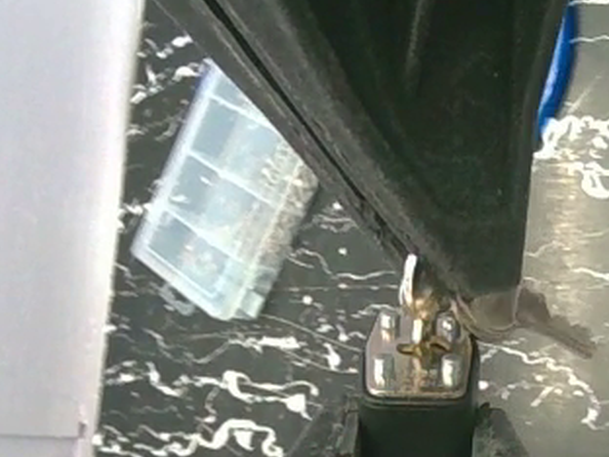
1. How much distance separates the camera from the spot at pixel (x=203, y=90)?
Close to 74.2 cm.
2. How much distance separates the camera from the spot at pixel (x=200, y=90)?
Close to 74.5 cm.
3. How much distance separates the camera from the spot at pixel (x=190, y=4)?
Close to 11.4 cm.
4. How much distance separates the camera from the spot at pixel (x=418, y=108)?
Close to 11.7 cm.
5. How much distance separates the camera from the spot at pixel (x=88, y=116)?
Close to 87.5 cm.
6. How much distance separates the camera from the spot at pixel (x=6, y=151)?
Close to 81.0 cm.
